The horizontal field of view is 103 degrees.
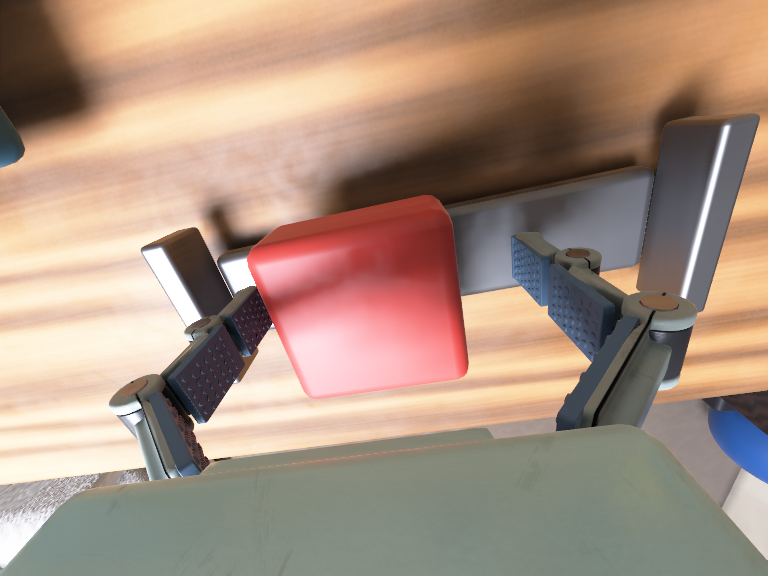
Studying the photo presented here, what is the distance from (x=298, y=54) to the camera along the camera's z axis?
0.16 metres

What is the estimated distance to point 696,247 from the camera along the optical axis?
153 millimetres

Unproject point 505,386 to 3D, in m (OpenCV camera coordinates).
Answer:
(0.106, 0.086, 0.268)

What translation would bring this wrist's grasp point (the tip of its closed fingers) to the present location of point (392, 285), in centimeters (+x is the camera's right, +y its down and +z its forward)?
(0.4, 0.3, -4.0)

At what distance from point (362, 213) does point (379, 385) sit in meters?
0.09

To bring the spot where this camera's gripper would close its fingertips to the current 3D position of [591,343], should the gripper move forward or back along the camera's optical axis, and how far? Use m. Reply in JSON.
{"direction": "back", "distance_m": 0.070}

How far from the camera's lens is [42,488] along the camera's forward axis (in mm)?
1024

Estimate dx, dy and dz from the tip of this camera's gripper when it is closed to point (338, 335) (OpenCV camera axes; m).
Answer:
(-0.021, 0.026, -0.028)

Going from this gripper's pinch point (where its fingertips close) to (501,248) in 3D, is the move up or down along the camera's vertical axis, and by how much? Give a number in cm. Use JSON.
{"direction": "up", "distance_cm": 2.0}

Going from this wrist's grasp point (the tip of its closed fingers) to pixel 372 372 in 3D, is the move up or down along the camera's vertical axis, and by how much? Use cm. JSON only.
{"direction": "down", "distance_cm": 4.6}

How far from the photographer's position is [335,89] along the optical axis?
0.561ft

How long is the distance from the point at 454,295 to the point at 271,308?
0.08 meters

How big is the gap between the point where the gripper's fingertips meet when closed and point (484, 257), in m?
0.06

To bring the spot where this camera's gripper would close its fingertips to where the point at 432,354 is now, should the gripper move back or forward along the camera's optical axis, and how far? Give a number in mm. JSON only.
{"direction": "back", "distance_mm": 24}

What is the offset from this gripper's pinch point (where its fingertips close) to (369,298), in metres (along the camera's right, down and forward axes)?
(-0.006, 0.009, -0.037)

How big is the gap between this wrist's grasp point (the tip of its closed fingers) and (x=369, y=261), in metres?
0.05

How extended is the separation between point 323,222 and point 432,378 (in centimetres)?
9.3

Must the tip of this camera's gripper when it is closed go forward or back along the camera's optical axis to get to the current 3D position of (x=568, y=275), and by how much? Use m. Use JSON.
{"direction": "back", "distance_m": 0.059}

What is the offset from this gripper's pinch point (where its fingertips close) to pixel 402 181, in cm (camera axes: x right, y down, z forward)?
(1.2, -6.3, 2.2)

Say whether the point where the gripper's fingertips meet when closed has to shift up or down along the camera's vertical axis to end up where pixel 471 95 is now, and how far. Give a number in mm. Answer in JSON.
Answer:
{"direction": "up", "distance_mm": 104}
